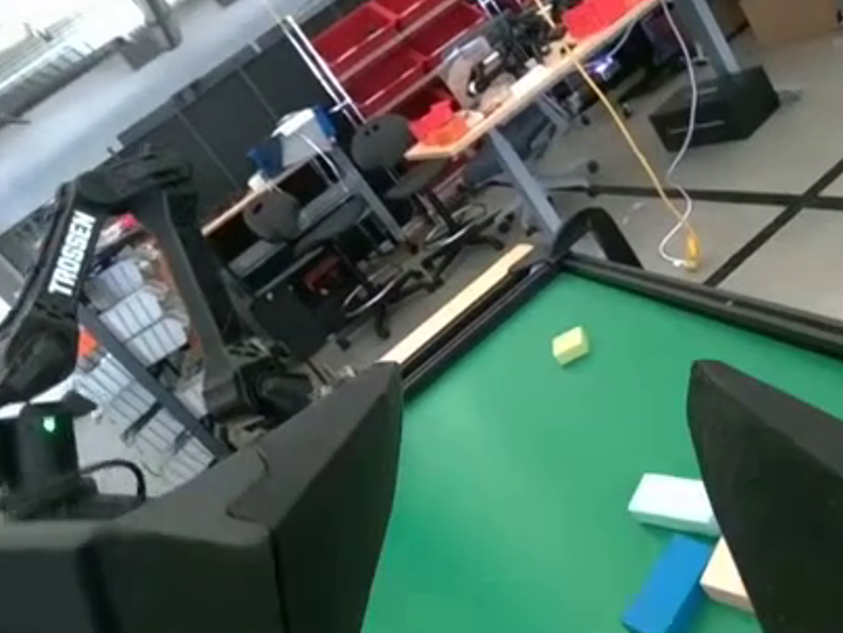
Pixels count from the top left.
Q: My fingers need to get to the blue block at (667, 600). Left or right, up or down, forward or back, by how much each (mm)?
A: 90 right / 234 down / 178 forward
